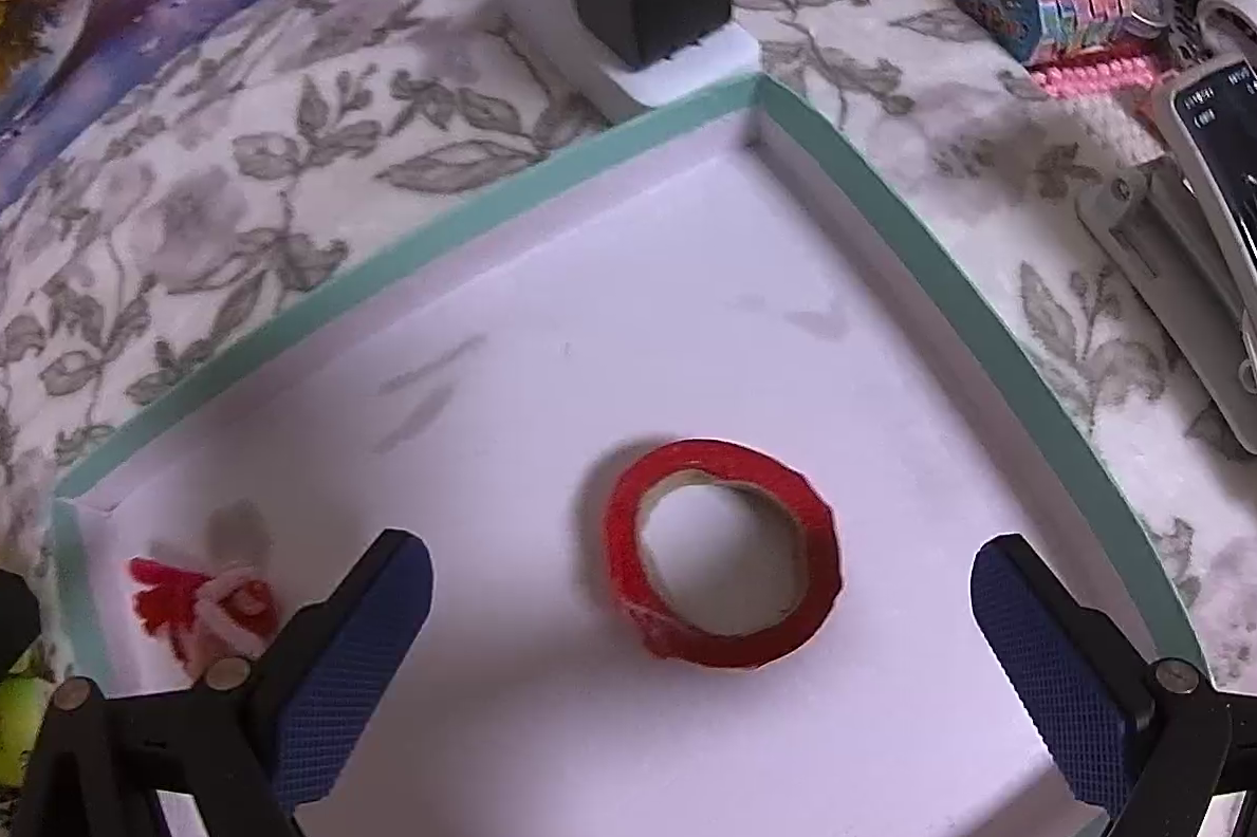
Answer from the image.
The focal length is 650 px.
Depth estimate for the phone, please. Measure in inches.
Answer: 5.5 inches
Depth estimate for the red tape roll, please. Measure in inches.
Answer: 6.0 inches
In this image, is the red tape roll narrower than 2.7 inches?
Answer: yes
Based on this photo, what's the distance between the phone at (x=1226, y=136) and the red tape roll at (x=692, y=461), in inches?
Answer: 7.3 inches
